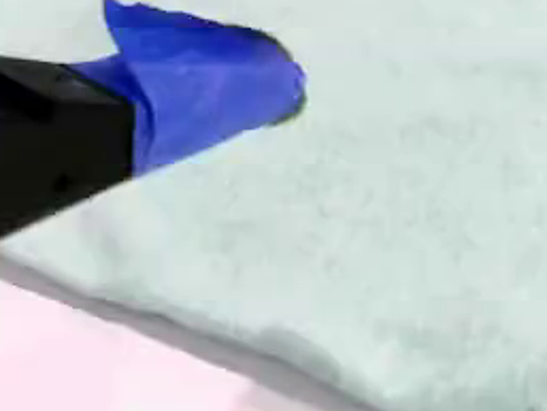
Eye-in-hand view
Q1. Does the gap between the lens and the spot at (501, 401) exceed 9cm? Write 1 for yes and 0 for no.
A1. 1

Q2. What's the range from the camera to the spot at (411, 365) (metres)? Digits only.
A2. 0.210

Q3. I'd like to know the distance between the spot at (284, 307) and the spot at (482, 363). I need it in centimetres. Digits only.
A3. 5.7

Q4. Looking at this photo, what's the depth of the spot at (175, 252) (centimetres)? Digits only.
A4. 25.7

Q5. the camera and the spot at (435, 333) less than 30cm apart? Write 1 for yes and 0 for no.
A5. 1

